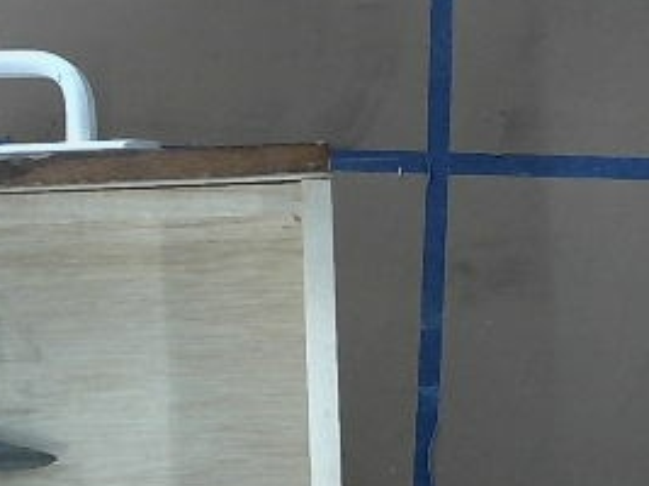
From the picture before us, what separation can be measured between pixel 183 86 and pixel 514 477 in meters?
0.230

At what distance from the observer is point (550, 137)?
49.8cm

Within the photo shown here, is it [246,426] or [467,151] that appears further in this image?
[467,151]

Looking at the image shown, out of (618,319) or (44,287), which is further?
(618,319)

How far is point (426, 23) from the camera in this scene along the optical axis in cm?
49.3

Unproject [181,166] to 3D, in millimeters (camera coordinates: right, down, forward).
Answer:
(-42, -22, 327)

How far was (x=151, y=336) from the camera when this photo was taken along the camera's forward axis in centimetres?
39.3

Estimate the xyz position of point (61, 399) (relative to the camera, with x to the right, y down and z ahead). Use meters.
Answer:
(-0.091, 0.054, 0.394)

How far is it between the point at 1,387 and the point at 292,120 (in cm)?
17.7

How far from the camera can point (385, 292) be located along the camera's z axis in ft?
1.668

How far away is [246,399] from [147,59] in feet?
0.586

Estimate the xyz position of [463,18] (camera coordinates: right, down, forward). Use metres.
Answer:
(0.061, -0.099, 0.492)

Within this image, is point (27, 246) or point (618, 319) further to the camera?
point (618, 319)

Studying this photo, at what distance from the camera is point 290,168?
0.325 m

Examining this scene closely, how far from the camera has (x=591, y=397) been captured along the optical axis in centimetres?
51.3

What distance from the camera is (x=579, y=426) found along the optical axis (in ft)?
1.688

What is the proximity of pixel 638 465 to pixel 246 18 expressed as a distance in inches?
10.49

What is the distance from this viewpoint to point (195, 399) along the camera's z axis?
0.393 m

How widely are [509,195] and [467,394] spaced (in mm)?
92

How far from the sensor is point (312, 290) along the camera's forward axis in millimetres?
346

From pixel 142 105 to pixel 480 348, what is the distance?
0.186m
